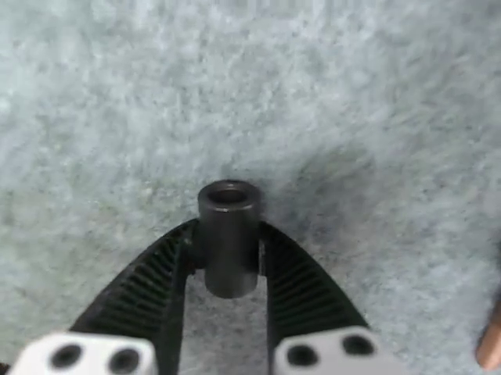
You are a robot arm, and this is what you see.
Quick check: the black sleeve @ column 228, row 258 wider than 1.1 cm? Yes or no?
Yes
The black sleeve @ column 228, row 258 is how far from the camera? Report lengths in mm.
112
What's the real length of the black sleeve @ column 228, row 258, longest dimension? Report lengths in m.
0.042
